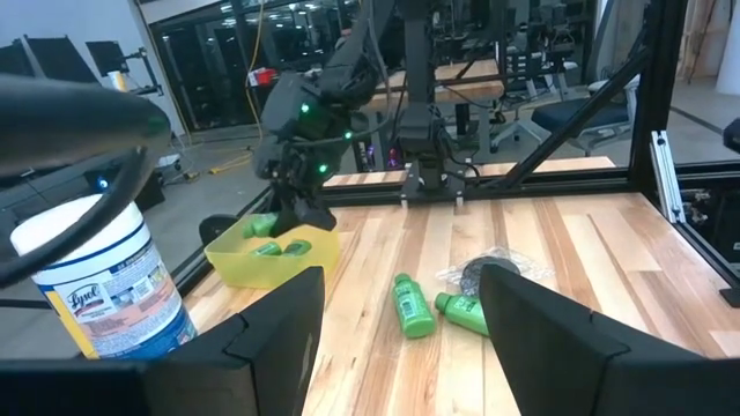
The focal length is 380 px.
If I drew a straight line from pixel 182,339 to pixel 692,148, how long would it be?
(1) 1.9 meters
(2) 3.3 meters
2
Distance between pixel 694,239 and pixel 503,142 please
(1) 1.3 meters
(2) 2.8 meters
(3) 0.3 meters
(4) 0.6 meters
2
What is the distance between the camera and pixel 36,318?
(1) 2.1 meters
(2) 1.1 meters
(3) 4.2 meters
1
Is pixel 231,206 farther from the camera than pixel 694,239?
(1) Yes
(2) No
1
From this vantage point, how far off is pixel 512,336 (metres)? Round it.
0.1 meters
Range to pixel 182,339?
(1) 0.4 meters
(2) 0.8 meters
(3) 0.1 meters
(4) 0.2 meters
1
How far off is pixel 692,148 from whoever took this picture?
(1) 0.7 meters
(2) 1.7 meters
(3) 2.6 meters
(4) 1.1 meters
3
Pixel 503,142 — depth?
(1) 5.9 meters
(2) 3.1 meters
2
